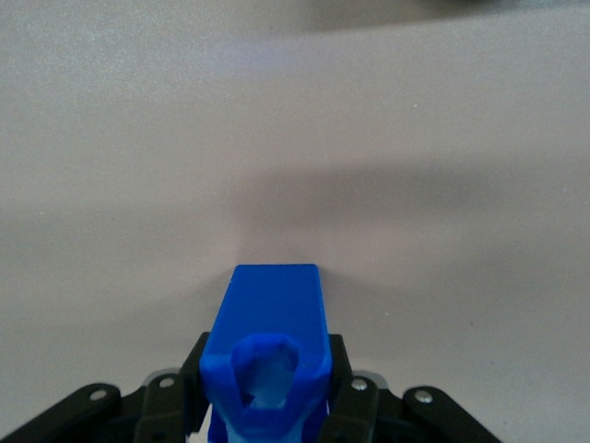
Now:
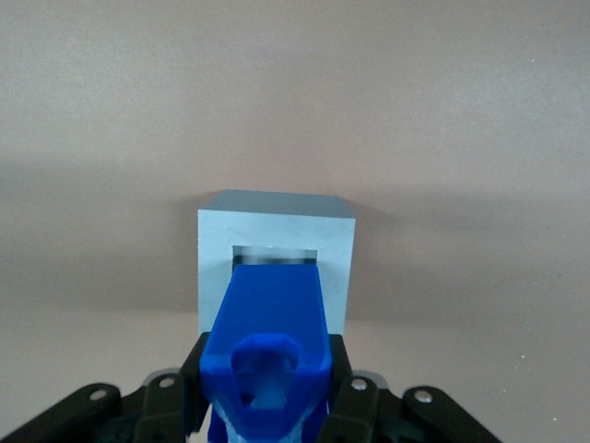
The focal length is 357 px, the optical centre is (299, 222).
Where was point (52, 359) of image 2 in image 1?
[105, 170]
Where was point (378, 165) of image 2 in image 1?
out of view
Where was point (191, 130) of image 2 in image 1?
out of view
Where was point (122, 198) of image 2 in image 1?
out of view
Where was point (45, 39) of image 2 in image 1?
out of view
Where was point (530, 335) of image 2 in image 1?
out of view
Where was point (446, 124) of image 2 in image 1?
out of view
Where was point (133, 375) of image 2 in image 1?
[246, 179]
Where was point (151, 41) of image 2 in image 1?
out of view
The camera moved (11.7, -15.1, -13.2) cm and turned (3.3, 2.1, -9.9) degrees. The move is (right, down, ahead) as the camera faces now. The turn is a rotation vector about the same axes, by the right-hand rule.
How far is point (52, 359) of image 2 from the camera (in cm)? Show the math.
Match in image 1: (105, 170)
Lens distortion: small
Without the rotation = (105, 170) rotated by (-3.3, -2.1, 9.9) degrees = (100, 156)
Parallax in y = 156 - 359 = -203 px
Pixels from centre = 156 - 222 = -66 px
Depth = (focal length × move down - pixels from centre × move ahead) / parallax = (357 × (-15.1) - (-66) × (-13.2)) / (-203) = (-5390.7 - 871.2) / (-203) = -6261.9 / (-203) = 30.8 cm
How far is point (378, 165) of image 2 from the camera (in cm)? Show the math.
Match in image 1: out of view, so can't triangulate
Depth by eye ≈ 27.5 cm
